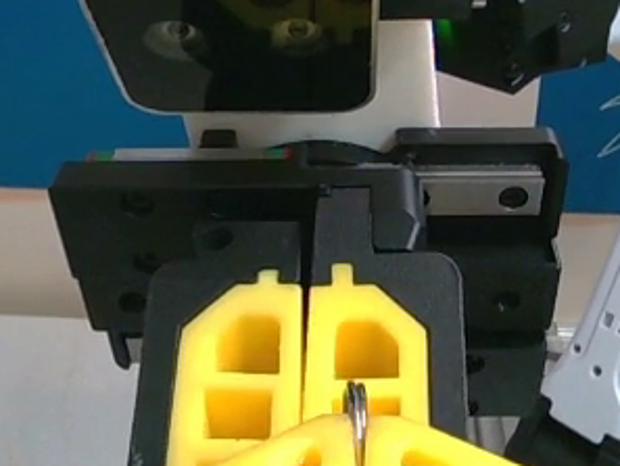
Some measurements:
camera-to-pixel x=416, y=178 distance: 15.6cm
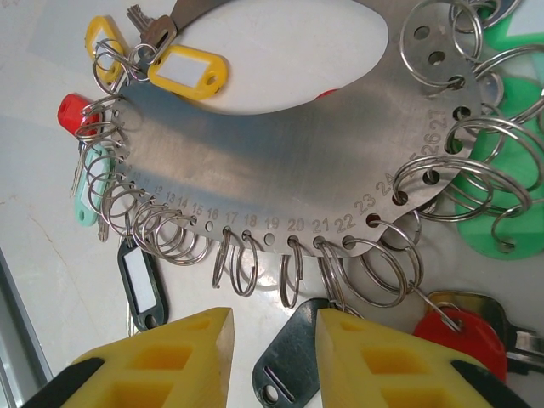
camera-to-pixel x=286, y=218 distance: 12.0cm
